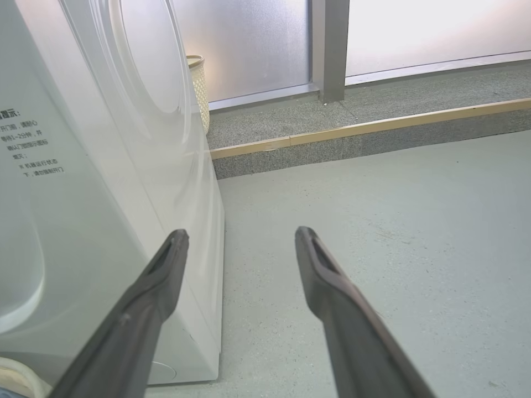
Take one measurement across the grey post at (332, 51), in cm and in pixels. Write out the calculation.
Physical span ≈ 12.6 cm
Edge pixels: (311, 51), (346, 51)
Span in the image = 346 - 311 = 35 px
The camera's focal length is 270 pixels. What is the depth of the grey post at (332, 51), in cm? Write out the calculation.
Depth = focal length * physical span / span in the image = 270 * 12.6 / 35 = 97.2 cm
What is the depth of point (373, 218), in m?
0.737
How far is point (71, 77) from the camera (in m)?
0.175
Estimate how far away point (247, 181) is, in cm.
95.7
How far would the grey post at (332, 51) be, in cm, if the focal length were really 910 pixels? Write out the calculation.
Depth = focal length * physical span / span in the image = 910 * 12.6 / 35 = 327.6 cm
